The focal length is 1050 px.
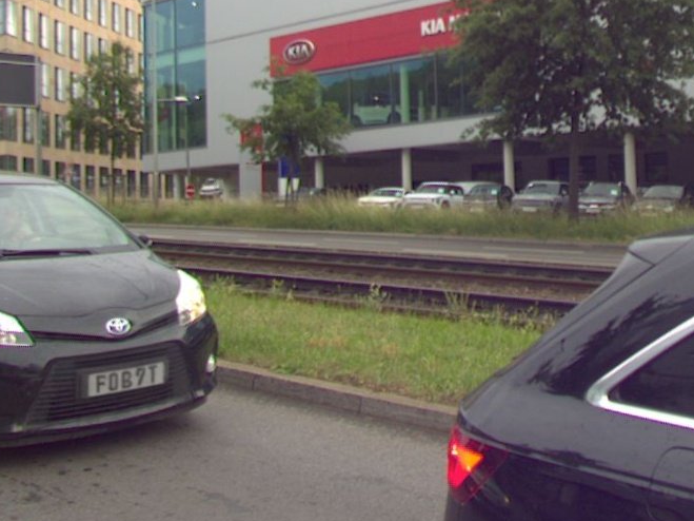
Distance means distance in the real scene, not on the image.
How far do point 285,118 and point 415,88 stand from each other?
79.5 feet

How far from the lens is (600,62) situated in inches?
1044

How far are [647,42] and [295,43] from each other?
26.8 metres

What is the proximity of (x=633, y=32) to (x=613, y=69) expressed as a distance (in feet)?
3.87

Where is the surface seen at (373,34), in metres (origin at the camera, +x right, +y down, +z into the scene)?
(1.28, -10.25, 48.74)

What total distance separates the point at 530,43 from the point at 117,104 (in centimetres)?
2420

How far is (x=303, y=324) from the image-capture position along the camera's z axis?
9.44m

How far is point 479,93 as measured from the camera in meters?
29.2

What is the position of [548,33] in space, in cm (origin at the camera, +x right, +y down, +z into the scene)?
(529, -576, 2679)

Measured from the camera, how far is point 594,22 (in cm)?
2698

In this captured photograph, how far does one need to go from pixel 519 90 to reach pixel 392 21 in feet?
64.0

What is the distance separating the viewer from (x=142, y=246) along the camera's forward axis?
275 inches

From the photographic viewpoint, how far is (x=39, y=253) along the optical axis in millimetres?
6349

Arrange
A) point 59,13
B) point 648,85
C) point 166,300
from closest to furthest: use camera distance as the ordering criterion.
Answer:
point 166,300 < point 648,85 < point 59,13

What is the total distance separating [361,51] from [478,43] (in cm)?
2204

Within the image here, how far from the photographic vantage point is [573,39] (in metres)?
26.9

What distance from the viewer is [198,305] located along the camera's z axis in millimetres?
6322

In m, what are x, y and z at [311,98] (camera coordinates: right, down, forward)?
(-1.23, -5.68, 38.11)

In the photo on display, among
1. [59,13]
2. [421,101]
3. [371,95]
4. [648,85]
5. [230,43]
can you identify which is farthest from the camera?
[59,13]

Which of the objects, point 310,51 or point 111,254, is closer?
point 111,254

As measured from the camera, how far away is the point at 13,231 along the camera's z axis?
747 cm

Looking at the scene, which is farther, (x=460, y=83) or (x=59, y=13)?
(x=59, y=13)

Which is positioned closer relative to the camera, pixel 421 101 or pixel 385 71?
pixel 385 71
